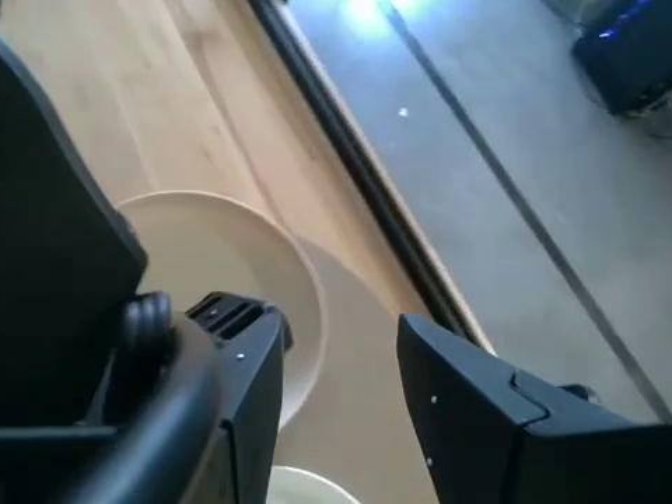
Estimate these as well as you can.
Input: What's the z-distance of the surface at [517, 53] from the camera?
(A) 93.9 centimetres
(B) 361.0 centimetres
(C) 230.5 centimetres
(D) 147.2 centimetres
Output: (C)
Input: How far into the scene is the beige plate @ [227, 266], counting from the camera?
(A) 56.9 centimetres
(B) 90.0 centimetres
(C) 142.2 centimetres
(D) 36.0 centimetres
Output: (D)
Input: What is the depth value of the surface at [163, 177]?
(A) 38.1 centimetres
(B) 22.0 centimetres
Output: (A)
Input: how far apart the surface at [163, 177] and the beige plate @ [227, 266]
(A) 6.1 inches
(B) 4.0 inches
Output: (B)
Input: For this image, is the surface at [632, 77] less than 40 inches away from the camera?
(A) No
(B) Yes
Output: (A)
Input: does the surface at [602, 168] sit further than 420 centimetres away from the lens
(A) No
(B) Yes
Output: (A)
